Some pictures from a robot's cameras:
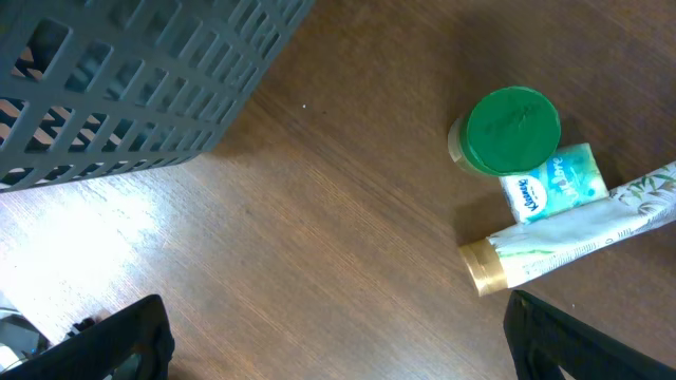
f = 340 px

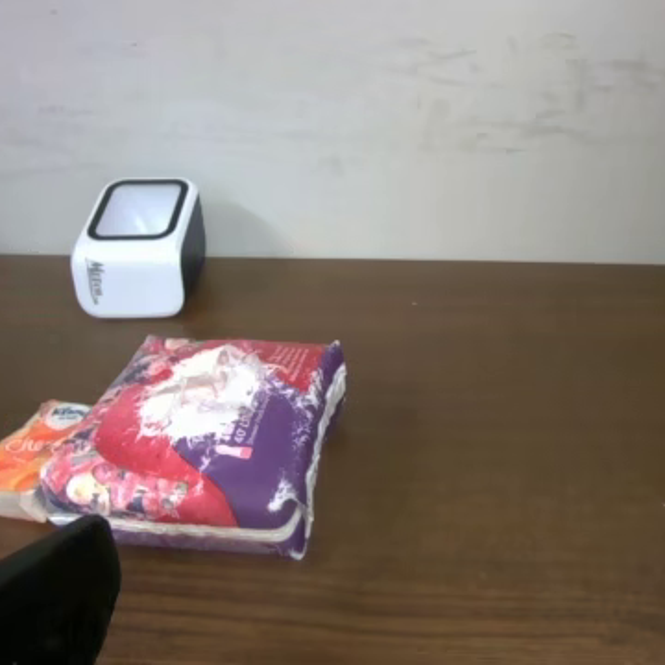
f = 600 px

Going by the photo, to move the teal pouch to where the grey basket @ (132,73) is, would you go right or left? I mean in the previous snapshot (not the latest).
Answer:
left
